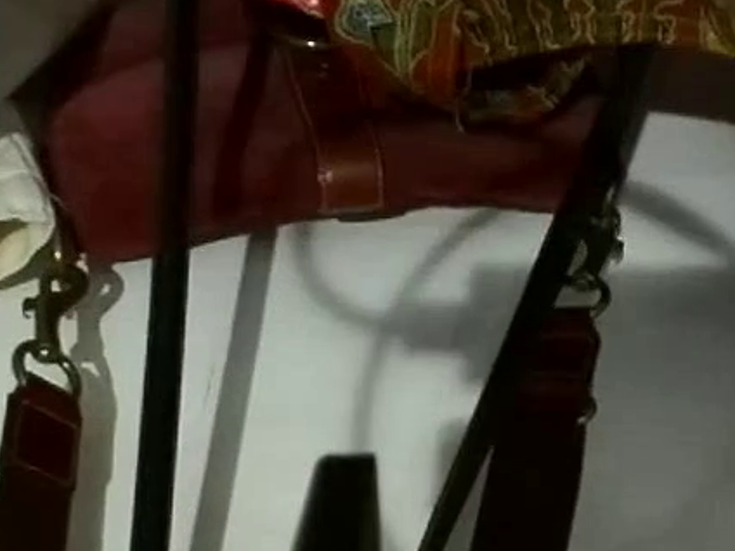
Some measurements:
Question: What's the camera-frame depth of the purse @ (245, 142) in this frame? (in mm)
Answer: Around 504 mm.

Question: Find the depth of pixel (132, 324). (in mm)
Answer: Close to 508 mm.

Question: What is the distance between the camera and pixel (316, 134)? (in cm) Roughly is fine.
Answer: Pixel (316, 134) sits about 50 cm away.

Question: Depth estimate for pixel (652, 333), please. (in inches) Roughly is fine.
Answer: Somewhere near 20 in.

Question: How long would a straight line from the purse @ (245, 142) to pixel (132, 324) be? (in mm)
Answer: roughly 84 mm

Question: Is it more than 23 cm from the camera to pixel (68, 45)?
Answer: yes

